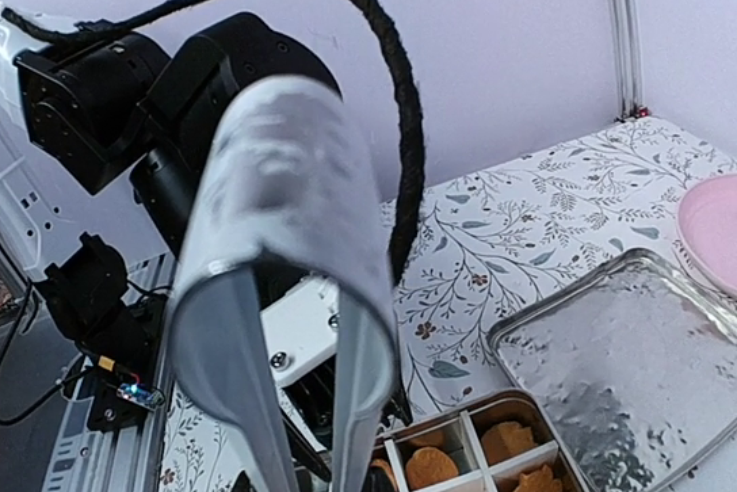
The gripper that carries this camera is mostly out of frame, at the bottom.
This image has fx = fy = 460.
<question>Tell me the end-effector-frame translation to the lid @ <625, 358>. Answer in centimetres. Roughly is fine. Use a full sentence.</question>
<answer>It's 24 centimeters to the right, 10 centimeters down and 16 centimeters forward in the gripper's frame.</answer>
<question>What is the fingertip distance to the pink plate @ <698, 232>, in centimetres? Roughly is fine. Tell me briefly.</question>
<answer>45 centimeters.</answer>
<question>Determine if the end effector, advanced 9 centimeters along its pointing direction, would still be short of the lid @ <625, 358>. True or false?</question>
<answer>True</answer>
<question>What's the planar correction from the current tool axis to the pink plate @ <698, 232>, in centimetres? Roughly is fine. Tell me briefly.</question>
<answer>You'd move 37 centimeters to the right and 4 centimeters down.</answer>
